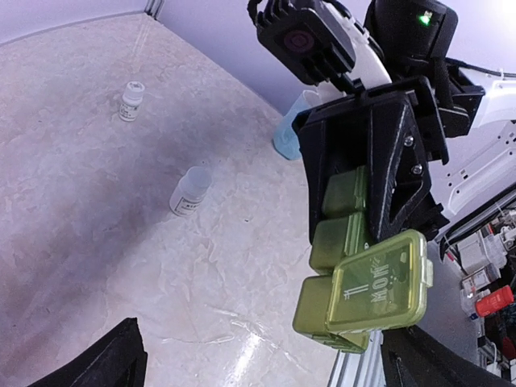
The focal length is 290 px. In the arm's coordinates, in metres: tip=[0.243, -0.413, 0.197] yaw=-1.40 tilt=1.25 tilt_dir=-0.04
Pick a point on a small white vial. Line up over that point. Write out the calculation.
Small white vial: pixel (192, 187)
Going straight down, the gripper lands at: (153, 368)
Gap right in the picture ≈ -0.003 m
Gap up in the picture ≈ 0.175 m
Picture right, in the arm's axes = (cos(yaw), sin(yaw)) = (cos(-1.40), sin(-1.40)) = (0.170, -0.985)
Picture up, in the arm's axes = (-sin(yaw), cos(yaw)) = (0.985, 0.170)
Move = gap right * picture right + gap up * picture up = -0.003 * (0.170, -0.985) + 0.175 * (0.985, 0.170) = (0.172, 0.033) m
Target = tip + move = (0.243, -0.413) + (0.172, 0.033) = (0.415, -0.380) m
Length of the move = sqrt(0.172^2 + 0.033^2) = 0.175 m
Lined up already (within 0.02 m)? 0.175 >= 0.02, so no
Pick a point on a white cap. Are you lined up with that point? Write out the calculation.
White cap: pixel (135, 89)
Going straight down, the gripper lands at: (153, 368)
Gap right in the picture ≈ -0.110 m
Gap up in the picture ≈ 0.302 m
Picture right, in the arm's axes = (cos(yaw), sin(yaw)) = (cos(-1.40), sin(-1.40)) = (0.170, -0.985)
Picture up, in the arm's axes = (-sin(yaw), cos(yaw)) = (0.985, 0.170)
Move = gap right * picture right + gap up * picture up = -0.110 * (0.170, -0.985) + 0.302 * (0.985, 0.170) = (0.279, 0.160) m
Target = tip + move = (0.243, -0.413) + (0.279, 0.160) = (0.522, -0.253) m
Length of the move = sqrt(0.279^2 + 0.160^2) = 0.322 m
Lined up (within 0.02 m)? 0.322 >= 0.02, so no
